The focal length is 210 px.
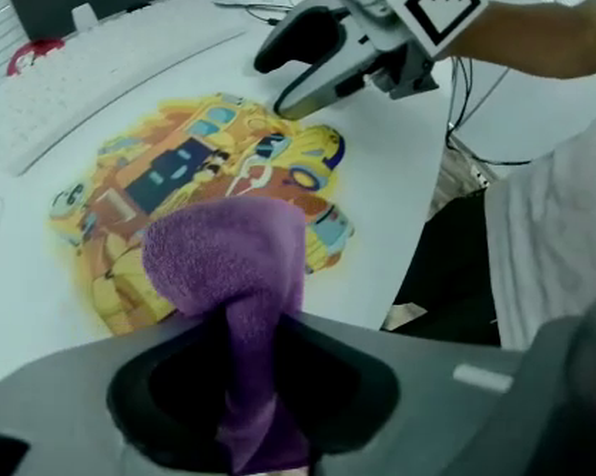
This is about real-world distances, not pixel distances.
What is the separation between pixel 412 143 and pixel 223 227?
0.219m

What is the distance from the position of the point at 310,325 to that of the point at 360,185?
0.127 m

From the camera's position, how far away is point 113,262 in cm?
11.2

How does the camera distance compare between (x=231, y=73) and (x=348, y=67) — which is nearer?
(x=348, y=67)

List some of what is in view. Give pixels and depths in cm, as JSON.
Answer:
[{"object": "purple terry cloth", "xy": [225, 274], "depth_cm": 9.0}]

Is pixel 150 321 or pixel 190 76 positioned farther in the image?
pixel 190 76

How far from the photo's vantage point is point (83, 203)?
4.55 inches

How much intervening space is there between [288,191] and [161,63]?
207 mm

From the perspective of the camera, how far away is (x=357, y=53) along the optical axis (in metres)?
0.124

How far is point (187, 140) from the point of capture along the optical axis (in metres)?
0.153

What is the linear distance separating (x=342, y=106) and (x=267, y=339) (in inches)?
8.96

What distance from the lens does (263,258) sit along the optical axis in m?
0.097

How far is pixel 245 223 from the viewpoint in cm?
9.9

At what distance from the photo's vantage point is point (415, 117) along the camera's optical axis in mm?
233

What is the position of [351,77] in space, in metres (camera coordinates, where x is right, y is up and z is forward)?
(0.047, 0.121, 0.142)

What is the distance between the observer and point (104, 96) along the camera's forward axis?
0.125m

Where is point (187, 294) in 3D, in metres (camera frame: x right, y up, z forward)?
(-0.050, -0.028, 0.091)

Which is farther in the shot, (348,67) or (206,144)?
(206,144)
